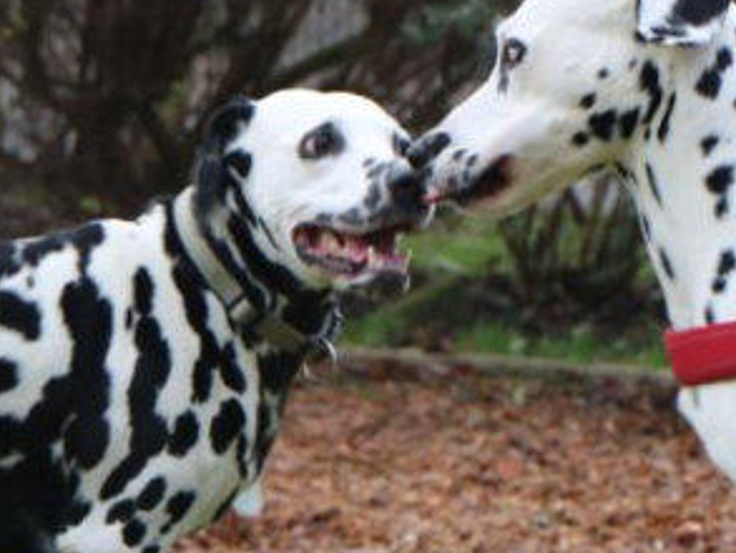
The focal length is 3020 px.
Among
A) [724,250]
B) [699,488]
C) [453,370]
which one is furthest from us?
[453,370]

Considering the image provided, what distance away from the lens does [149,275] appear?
16.9 feet

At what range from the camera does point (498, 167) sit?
4.62 metres

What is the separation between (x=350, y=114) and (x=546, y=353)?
5883mm

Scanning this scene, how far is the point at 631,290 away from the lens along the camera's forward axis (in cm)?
1135

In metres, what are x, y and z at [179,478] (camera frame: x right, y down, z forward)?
(-0.31, 0.33, 5.02)

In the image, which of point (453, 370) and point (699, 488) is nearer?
point (699, 488)

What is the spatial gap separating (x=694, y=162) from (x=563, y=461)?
4859 mm

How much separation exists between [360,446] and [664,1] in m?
5.13

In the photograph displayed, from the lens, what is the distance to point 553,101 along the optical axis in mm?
4584

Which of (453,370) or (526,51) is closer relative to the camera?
(526,51)

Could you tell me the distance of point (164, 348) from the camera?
5.08 meters

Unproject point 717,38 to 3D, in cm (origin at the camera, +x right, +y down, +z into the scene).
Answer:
(53, -36, 455)

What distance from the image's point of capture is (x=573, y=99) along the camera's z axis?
4.58m

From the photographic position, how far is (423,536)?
8.32 metres

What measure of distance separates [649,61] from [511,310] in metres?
6.99

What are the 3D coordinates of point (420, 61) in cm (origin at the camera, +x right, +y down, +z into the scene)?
(19, -76, 1065)

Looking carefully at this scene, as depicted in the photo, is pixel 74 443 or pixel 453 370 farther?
pixel 453 370

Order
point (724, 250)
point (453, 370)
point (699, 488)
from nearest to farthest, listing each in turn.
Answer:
point (724, 250) → point (699, 488) → point (453, 370)

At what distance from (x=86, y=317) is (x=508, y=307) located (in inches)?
257

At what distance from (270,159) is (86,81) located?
18.5ft

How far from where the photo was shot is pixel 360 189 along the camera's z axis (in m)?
5.10

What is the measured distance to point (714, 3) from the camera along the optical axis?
14.8ft
